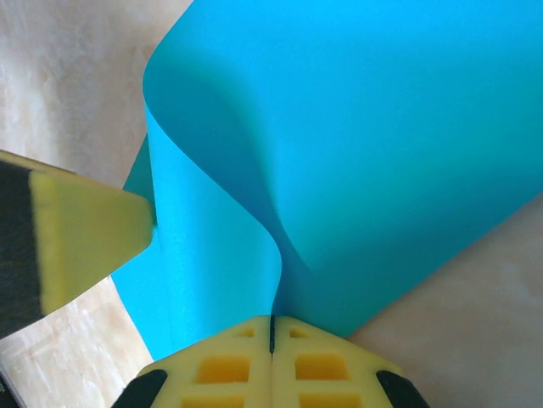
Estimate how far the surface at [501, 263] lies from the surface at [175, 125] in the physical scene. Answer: 9.2 cm.
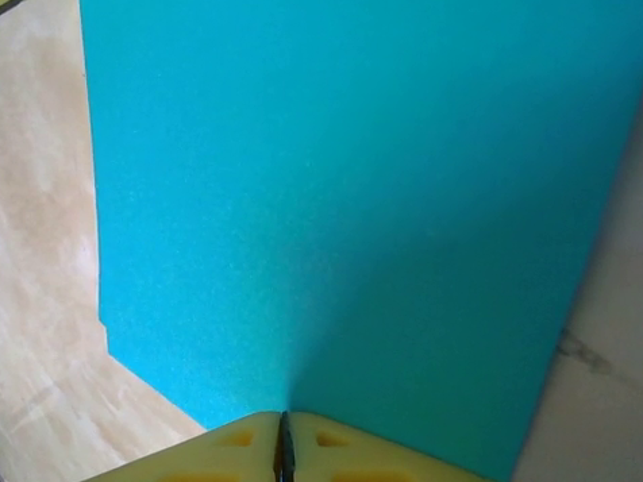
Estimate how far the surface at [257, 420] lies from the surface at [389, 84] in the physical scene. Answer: 5.4 cm.
